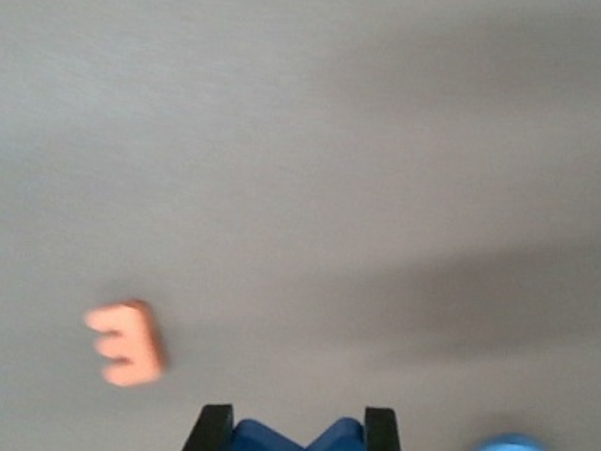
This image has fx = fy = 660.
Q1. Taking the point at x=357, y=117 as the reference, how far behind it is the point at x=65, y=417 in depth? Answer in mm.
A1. 46 millimetres

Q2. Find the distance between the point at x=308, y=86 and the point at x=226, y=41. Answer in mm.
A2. 33 millimetres

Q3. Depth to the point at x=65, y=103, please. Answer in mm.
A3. 249 millimetres

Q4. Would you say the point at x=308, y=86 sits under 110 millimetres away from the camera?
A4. no

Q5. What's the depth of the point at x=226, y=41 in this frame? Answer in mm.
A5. 235 millimetres

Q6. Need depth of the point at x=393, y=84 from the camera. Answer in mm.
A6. 230 millimetres

